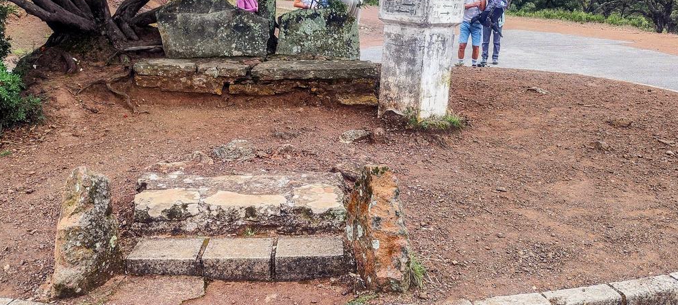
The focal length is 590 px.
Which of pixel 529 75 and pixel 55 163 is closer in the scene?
pixel 55 163

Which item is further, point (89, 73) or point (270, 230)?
point (89, 73)

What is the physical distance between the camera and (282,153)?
4.95 metres

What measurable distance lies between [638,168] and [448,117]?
1689 mm

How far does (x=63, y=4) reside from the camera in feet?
21.9

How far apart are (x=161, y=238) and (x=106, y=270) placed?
44cm

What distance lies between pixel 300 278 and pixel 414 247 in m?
0.74

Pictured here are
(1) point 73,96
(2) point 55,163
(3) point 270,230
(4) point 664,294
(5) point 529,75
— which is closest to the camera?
(4) point 664,294

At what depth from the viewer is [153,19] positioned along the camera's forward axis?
740cm

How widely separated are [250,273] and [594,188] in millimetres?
2798

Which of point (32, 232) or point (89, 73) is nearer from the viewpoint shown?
point (32, 232)

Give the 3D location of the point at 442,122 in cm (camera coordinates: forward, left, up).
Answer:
(562, -98, 29)

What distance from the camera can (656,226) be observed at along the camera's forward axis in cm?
401

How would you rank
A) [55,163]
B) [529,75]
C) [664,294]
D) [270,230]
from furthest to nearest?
[529,75]
[55,163]
[270,230]
[664,294]

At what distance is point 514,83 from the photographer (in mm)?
7594

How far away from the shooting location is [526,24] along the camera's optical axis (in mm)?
19701

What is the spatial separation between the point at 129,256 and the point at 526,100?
16.2 feet

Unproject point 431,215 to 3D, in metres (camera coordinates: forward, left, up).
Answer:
(4.02, -0.63, -0.43)

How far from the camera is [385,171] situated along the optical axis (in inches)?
128

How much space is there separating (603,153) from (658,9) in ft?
82.4

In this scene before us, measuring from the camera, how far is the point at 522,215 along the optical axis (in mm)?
4123

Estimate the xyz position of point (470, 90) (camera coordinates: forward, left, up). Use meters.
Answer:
(7.18, -1.60, 0.75)

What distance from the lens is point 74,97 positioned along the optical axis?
20.0 feet
